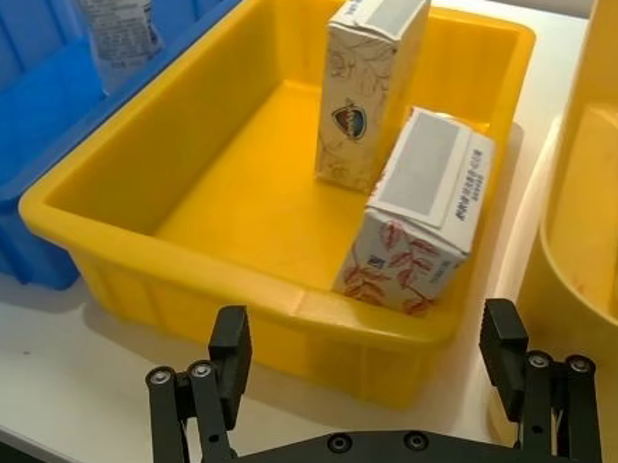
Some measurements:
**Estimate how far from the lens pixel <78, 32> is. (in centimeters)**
43.0 centimeters.

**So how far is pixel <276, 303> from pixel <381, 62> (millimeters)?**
124 millimeters.

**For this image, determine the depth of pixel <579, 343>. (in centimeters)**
14.8 centimeters.

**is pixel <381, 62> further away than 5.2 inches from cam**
Yep.

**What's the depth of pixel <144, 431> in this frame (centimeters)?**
23.0 centimeters.

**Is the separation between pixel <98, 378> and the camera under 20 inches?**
Yep.

